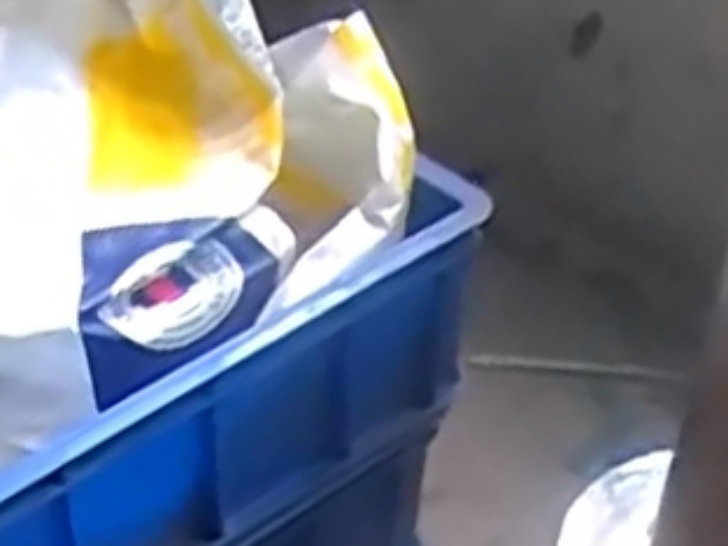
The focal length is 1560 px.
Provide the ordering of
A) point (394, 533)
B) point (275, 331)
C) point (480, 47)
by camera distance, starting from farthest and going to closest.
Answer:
point (480, 47)
point (394, 533)
point (275, 331)

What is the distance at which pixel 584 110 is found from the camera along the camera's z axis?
1244 mm

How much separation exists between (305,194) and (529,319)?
1.690 ft

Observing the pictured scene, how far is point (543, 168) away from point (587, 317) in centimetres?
15.6

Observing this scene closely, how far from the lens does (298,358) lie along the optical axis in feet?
2.700

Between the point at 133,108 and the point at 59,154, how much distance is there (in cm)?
9.7

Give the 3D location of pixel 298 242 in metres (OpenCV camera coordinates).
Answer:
(-0.037, -0.017, 0.883)

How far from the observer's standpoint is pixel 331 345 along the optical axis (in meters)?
0.837

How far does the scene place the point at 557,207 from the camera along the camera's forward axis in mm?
1317

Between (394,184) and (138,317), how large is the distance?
0.153 m

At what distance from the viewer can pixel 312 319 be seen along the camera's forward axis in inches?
32.15

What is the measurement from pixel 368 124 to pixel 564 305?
537 mm

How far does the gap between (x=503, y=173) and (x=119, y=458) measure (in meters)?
0.621

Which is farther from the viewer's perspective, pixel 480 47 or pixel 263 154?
pixel 480 47

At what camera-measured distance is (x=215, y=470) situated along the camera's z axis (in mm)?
820

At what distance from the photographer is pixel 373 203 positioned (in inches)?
33.24

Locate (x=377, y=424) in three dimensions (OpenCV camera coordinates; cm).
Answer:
(0.8, 8.7, 90.2)

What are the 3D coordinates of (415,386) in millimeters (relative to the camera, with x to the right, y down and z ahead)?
(29, 65, 906)

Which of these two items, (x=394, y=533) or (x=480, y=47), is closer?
(x=394, y=533)

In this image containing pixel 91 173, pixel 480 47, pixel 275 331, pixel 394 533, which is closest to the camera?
pixel 275 331

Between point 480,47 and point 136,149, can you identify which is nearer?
point 136,149

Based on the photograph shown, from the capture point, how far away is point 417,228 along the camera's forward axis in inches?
33.72

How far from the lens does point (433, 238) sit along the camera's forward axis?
2.788 feet
